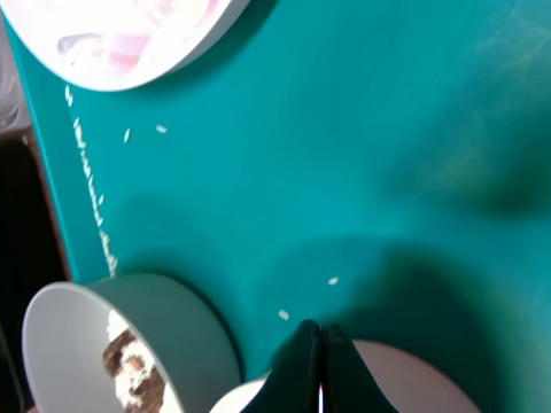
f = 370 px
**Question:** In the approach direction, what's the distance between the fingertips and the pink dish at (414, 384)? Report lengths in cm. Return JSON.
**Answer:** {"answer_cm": 2.2}

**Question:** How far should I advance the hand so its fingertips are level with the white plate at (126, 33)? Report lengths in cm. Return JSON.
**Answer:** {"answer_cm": 11.4}

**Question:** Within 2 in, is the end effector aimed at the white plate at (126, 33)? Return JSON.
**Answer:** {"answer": false}

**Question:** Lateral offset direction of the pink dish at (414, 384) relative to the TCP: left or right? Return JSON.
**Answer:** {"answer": "right"}

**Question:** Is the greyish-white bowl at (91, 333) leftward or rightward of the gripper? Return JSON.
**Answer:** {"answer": "left"}

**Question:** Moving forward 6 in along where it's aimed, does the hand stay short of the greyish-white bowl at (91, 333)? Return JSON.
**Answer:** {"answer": false}

